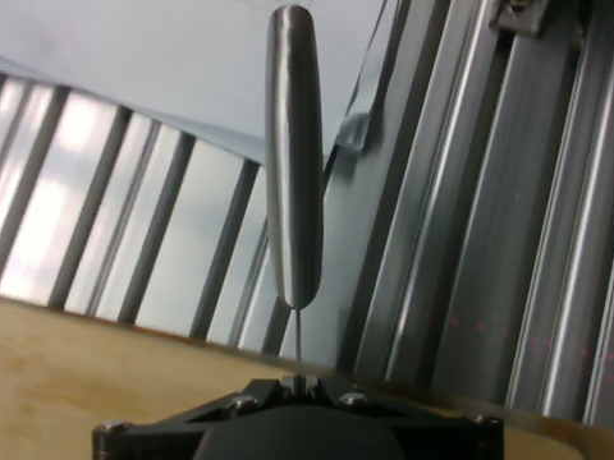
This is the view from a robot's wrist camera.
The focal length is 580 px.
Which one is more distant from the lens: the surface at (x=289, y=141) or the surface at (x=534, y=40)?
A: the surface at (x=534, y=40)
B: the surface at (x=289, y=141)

A

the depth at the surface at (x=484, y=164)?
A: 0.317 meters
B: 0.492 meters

A

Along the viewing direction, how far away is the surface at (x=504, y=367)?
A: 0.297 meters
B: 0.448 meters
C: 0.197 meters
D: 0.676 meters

A

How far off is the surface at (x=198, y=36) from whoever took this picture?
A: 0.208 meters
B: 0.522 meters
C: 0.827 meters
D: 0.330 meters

D

